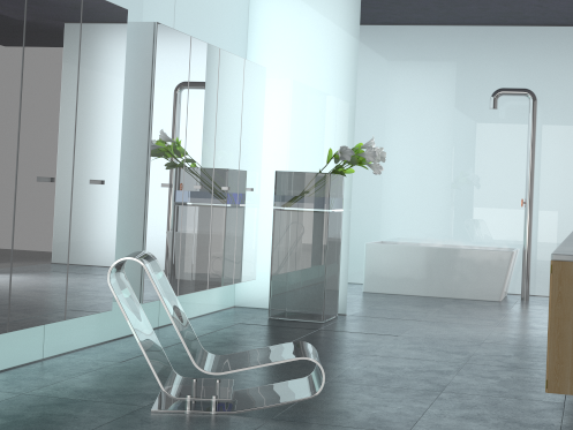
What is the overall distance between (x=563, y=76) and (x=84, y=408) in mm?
9888

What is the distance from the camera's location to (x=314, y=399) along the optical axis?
6431mm

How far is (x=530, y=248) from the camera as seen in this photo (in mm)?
13389

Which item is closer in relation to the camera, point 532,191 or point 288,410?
point 288,410

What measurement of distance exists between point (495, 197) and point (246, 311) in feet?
16.1

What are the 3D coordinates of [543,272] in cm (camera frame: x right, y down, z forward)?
(357, 80, 1405)

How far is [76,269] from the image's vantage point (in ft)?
23.2

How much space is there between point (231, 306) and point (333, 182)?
1.93m

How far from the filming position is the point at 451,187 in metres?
14.4

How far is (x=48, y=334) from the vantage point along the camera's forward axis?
756 centimetres

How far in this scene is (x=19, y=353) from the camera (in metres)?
7.19

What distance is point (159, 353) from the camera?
249 inches

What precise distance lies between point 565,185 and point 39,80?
9237mm

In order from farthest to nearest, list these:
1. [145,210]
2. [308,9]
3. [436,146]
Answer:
[436,146] > [308,9] > [145,210]

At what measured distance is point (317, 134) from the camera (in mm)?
11015

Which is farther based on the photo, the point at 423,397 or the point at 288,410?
the point at 423,397

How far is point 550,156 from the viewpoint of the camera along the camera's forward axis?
14004 mm

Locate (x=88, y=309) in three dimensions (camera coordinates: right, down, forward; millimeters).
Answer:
(-1374, 654, 7256)

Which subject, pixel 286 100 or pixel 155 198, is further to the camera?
pixel 286 100

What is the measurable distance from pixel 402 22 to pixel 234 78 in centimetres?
535

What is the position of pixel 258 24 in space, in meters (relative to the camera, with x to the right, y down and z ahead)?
(-0.30, -2.09, 11.20)

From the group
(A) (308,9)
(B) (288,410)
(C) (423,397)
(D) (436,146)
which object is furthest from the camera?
(D) (436,146)

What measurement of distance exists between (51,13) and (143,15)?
2.24m
